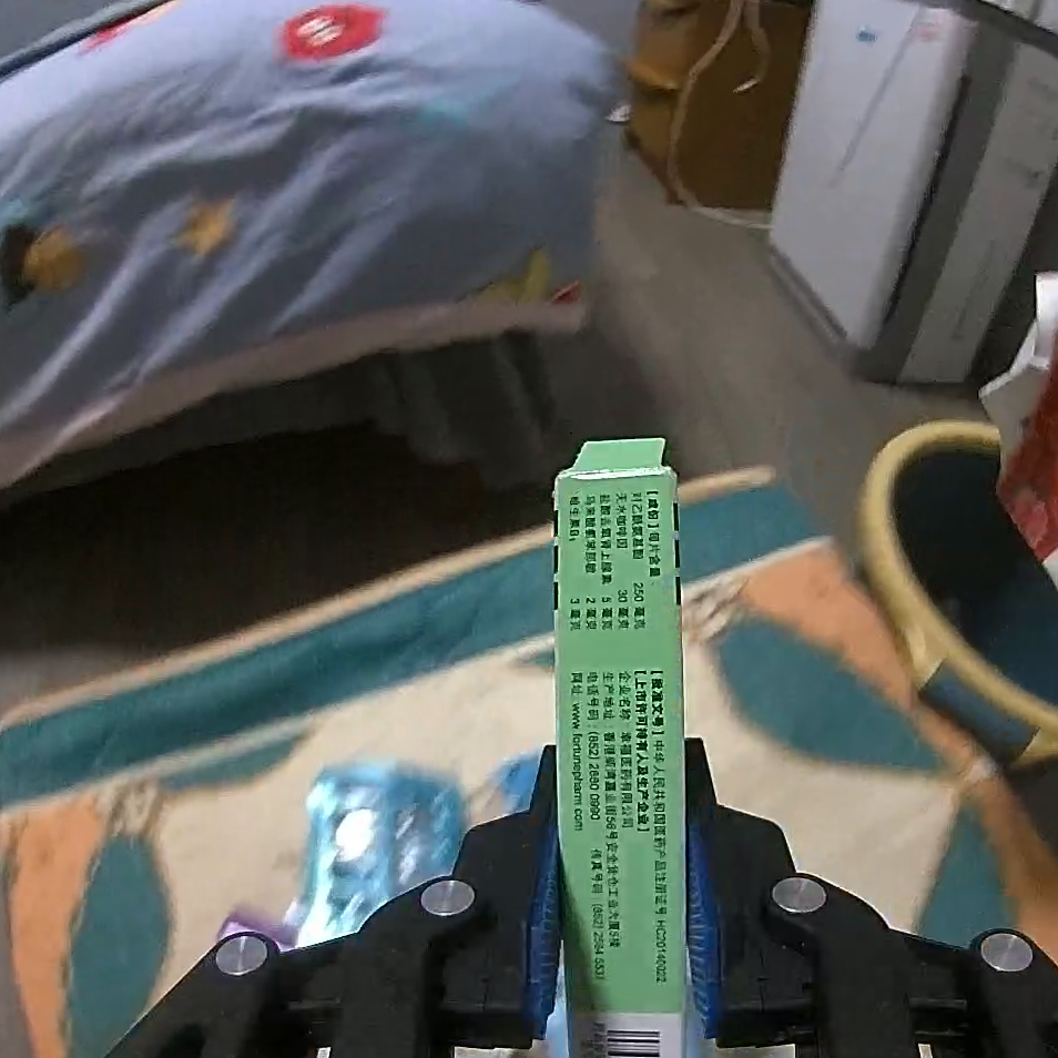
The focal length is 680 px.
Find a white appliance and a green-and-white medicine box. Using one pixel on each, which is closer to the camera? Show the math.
White appliance: at (937, 104), depth ≈ 59.0 cm
Green-and-white medicine box: at (617, 600), depth ≈ 9.2 cm
Depths: 9.2 < 59.0
Closer to the camera: green-and-white medicine box
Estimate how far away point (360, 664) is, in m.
0.321
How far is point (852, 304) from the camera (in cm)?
88.0
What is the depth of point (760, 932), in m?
0.070
